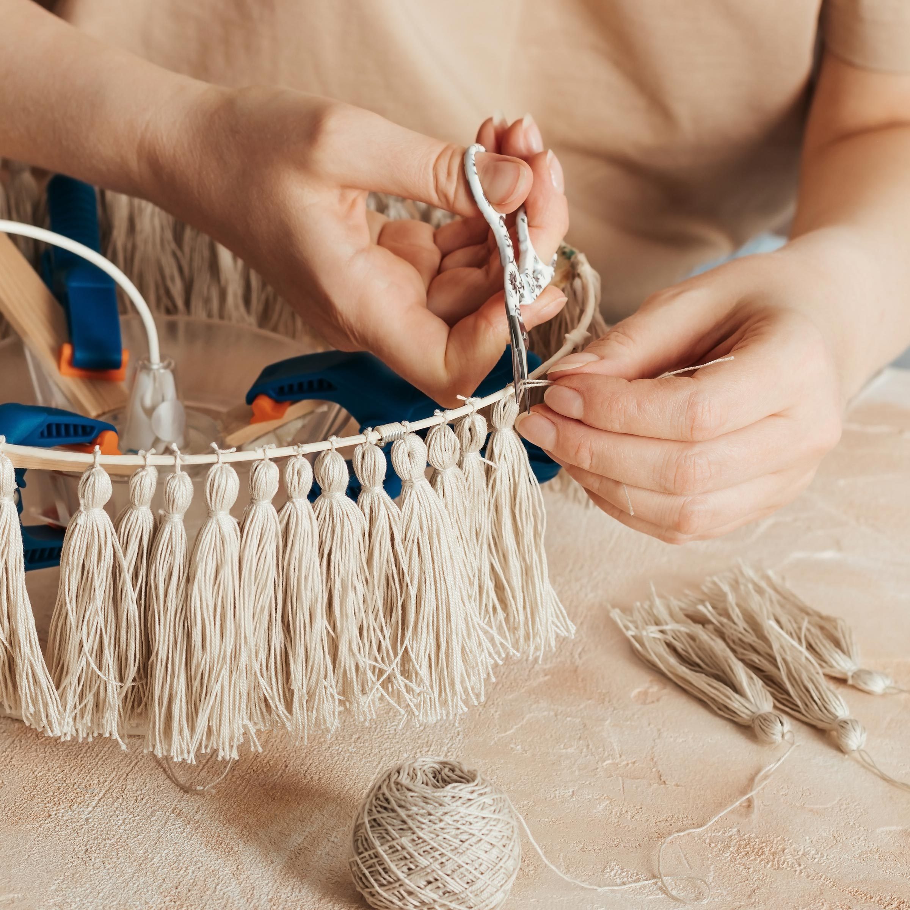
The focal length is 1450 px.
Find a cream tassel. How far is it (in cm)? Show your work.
Location: (217, 625)
Edges: (217, 756), (220, 453)
Size in pixels = √((220 - 217)² + (756 - 453)²) = 303 px
Actual size ≈ 9.7 cm
Depth = focal length × actual size / size in pixels = 1450 × 9.7 / 303 = 46.4 cm
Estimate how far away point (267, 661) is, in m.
0.481
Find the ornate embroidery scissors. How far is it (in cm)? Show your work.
Location: (513, 272)
Edges: (480, 145), (526, 408)
Size in pixels = √((526 - 480)² + (408 - 145)²) = 267 px
Actual size ≈ 9.3 cm
Depth = focal length × actual size / size in pixels = 1450 × 9.3 / 267 = 50.5 cm
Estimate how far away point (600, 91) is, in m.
0.709
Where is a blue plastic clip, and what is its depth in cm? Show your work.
Location: (372, 398)
Edges: (260, 376), (558, 466)
Size in pixels = √((558 - 260)² + (466 - 376)²) = 311 px
Actual size ≈ 11.5 cm
Depth = focal length × actual size / size in pixels = 1450 × 11.5 / 311 = 53.6 cm
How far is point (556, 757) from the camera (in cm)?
51.9
